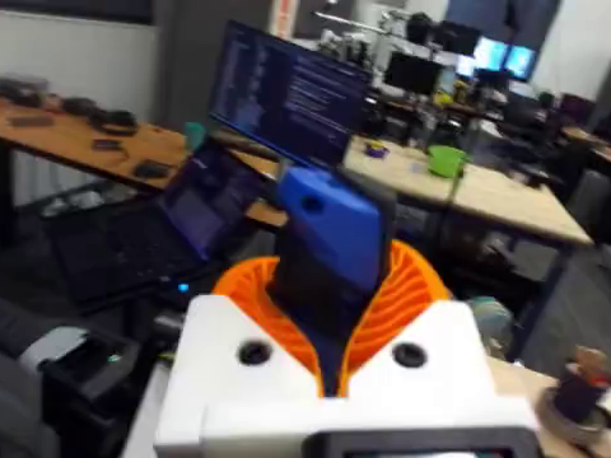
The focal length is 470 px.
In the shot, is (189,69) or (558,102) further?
(558,102)

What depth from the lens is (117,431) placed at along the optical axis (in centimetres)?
36.1

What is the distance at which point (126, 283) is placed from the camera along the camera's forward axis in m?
0.850

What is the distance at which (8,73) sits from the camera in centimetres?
229.8

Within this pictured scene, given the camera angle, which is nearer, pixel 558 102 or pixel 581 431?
pixel 581 431

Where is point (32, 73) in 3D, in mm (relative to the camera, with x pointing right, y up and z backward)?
(-1408, 807, -2422)

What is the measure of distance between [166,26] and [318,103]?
230.8 cm

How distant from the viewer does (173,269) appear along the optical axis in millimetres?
902

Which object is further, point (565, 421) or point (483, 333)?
point (483, 333)

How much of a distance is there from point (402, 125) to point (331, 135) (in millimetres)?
3302

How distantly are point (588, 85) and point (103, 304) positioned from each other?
6578 millimetres

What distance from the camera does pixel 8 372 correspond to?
1.320 feet

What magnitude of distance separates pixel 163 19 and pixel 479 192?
2475 millimetres

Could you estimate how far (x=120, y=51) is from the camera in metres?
2.985

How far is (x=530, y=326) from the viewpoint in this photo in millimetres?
1995

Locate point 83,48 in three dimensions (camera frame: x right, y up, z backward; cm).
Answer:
(-127.9, 104.1, -269.8)

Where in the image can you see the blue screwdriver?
(336, 229)

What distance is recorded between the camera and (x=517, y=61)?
5.639 meters
